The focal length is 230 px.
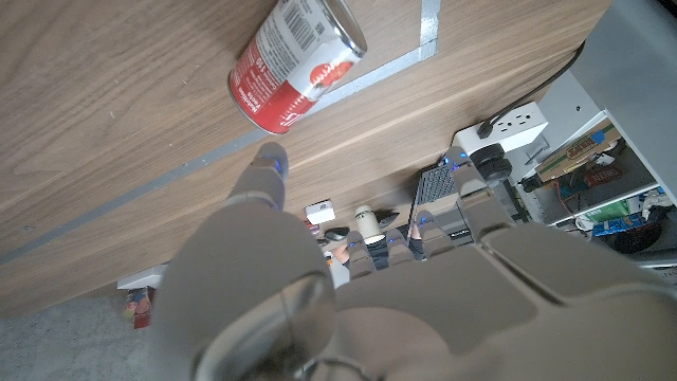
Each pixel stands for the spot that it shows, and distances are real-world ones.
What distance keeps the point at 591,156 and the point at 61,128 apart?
193.5 centimetres

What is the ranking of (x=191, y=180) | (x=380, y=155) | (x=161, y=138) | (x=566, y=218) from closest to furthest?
(x=161, y=138) < (x=191, y=180) < (x=380, y=155) < (x=566, y=218)

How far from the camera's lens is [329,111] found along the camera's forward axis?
1.000ft

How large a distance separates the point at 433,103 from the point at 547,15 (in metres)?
0.139

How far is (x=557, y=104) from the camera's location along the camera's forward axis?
4.074ft

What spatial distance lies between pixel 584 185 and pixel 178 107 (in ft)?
7.394

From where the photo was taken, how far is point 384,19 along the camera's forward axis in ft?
0.718

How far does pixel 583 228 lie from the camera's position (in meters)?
1.422

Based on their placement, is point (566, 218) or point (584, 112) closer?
point (584, 112)

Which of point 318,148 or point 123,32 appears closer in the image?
point 123,32

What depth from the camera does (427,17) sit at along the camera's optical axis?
0.228 meters

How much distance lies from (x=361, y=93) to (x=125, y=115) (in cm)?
25.2

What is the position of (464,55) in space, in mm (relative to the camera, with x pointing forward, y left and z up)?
(282, -151, 162)

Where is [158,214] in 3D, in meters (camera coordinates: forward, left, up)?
(0.417, 0.323, -0.020)

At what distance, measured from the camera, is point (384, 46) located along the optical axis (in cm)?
24.3

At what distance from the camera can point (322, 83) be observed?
179 millimetres

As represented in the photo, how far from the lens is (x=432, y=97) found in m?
0.334

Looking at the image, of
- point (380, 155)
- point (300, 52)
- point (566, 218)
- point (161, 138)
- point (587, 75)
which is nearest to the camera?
point (300, 52)

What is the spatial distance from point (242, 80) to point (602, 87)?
1508mm

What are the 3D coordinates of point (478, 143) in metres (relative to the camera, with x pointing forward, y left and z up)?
(0.419, -0.248, 0.097)

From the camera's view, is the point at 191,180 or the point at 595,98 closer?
the point at 191,180

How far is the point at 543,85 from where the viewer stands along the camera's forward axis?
0.337m

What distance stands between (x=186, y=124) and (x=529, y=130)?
0.526 metres
